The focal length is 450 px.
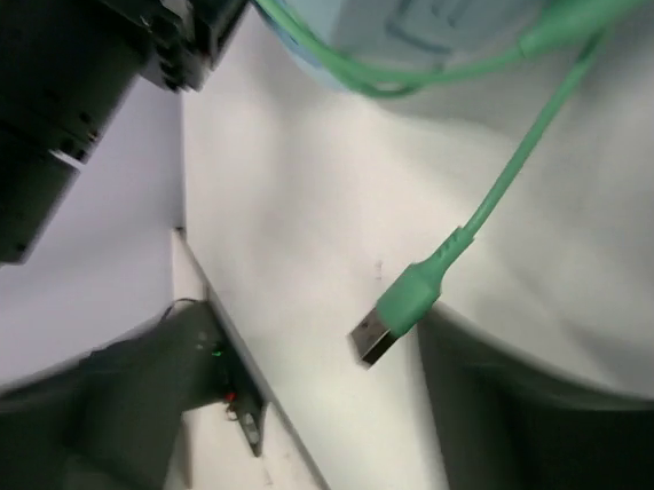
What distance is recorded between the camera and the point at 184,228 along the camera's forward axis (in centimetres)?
68.6

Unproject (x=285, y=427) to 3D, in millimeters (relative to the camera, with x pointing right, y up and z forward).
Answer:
(-34, -151, 372)

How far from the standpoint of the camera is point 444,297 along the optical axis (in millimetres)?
186

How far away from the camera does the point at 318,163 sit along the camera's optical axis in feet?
0.877

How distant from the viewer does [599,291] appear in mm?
129

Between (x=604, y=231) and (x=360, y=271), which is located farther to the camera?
(x=360, y=271)

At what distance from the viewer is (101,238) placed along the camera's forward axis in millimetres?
675

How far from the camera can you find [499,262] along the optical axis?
159 millimetres

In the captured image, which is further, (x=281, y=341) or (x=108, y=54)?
(x=281, y=341)

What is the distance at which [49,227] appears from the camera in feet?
2.080

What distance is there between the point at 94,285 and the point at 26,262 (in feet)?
0.326

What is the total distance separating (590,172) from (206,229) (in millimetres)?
458

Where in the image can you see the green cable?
(517, 166)

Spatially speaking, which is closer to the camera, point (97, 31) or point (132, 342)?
point (132, 342)

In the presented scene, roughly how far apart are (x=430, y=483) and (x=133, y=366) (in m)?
0.173

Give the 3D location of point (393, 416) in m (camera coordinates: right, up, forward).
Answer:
(0.034, -0.087, 0.229)

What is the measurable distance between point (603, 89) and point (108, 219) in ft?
2.214

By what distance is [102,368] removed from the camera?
88mm
